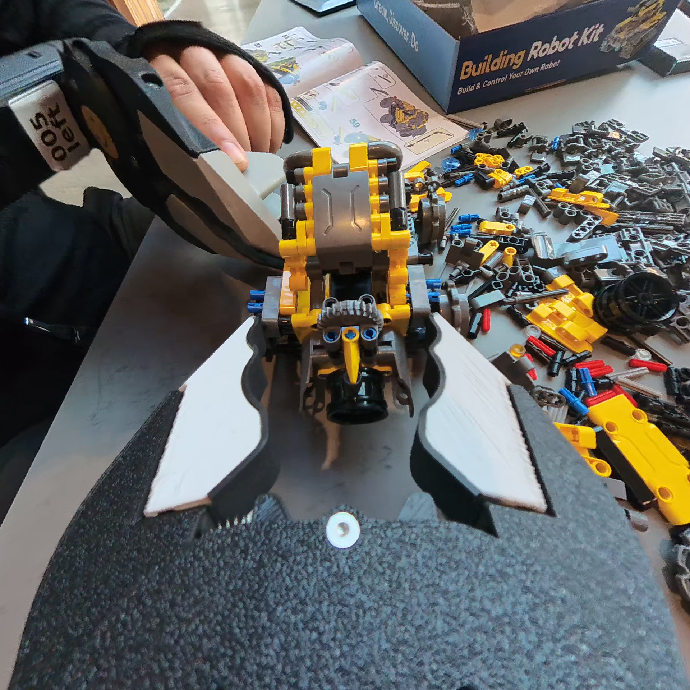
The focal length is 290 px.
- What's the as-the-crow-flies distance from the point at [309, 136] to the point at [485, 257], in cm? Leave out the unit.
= 22.5
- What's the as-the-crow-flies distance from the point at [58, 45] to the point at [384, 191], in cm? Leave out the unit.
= 20.1
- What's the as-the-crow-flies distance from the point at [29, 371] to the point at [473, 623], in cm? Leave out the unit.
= 34.8
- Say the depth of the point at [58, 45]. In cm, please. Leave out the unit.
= 15.9
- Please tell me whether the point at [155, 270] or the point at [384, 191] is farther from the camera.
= point at [155, 270]
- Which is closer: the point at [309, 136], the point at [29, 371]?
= point at [29, 371]
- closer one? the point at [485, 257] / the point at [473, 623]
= point at [473, 623]
